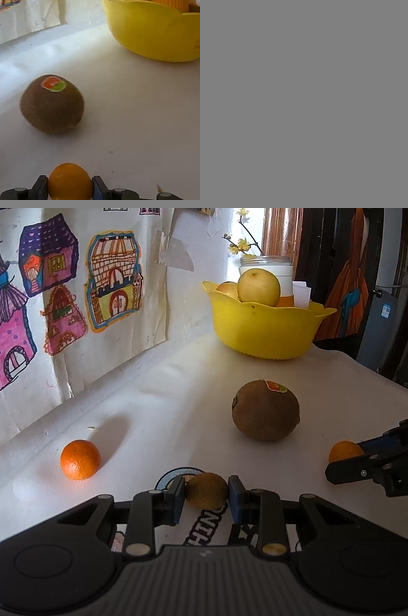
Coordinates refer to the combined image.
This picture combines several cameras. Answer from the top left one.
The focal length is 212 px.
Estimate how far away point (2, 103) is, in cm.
25.6
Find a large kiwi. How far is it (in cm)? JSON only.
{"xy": [52, 104], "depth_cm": 18.5}
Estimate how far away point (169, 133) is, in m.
0.195
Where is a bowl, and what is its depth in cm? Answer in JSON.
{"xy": [166, 32], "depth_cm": 20.5}
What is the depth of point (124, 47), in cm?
29.7
